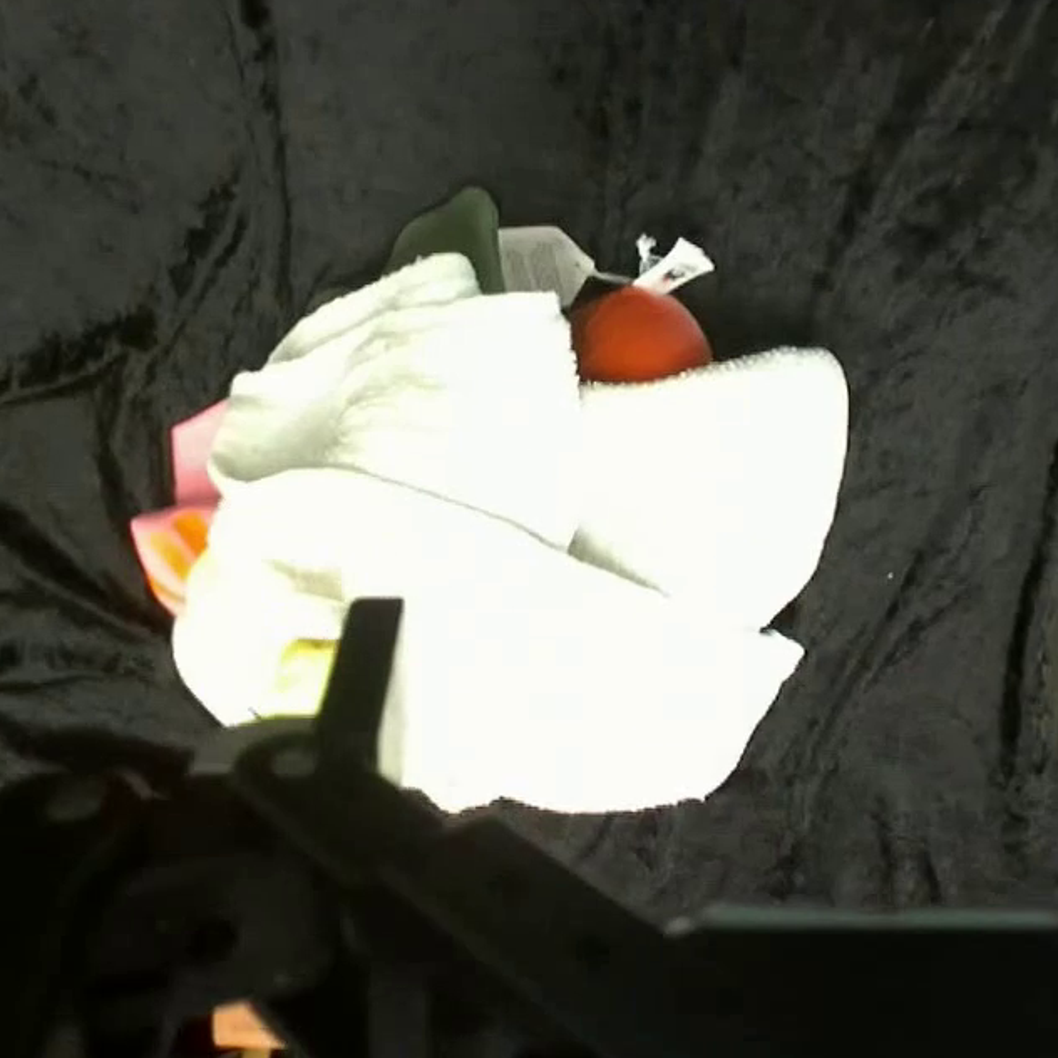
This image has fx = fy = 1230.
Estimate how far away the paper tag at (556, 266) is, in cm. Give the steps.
Actual span ≈ 3.9 cm
Opposite edges: (501, 250), (591, 276)
Span in the image = √((591 − 501)² + (276 − 250)²) = 94 px
Depth = focal length × actual span ÷ span in the image = 1230 × 3.9 ÷ 94 = 51.0 cm
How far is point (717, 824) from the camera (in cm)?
66.7
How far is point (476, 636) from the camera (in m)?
0.451
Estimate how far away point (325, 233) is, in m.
0.504
